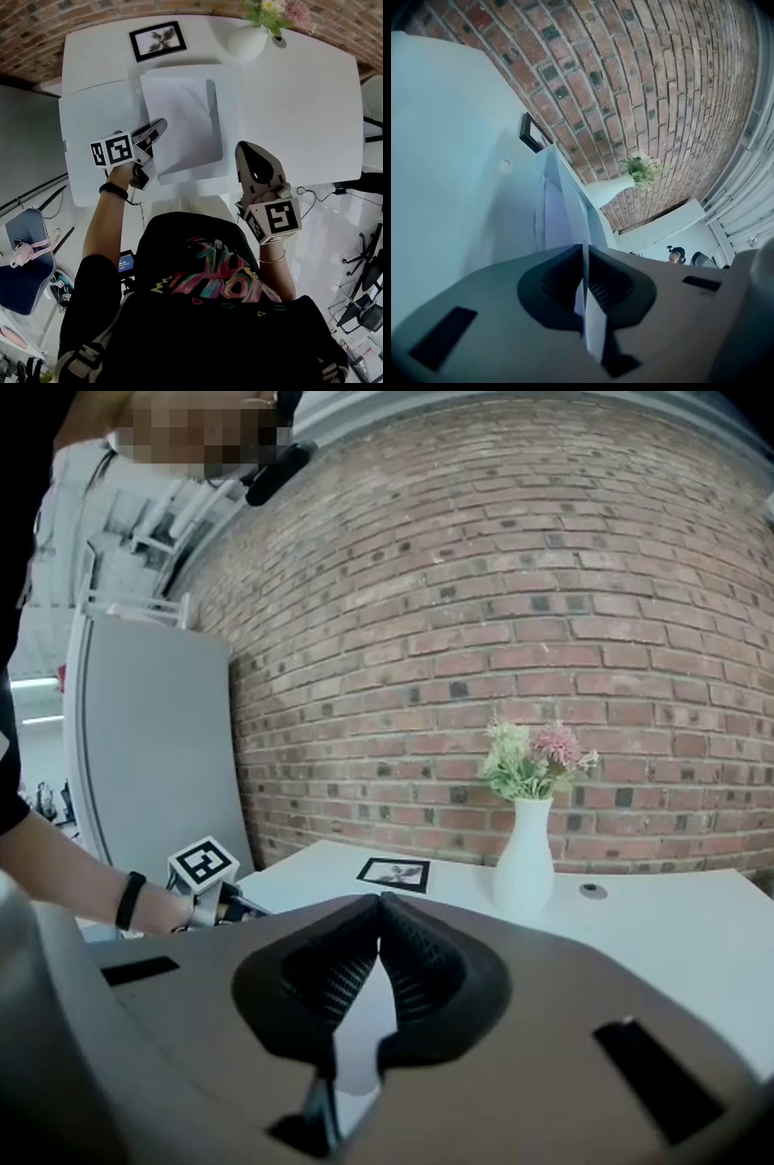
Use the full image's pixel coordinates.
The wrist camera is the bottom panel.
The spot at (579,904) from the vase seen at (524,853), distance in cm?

20.1 cm

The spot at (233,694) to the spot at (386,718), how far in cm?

73.7 cm

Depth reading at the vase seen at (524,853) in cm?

32.6 cm

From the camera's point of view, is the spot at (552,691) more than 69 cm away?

Nope

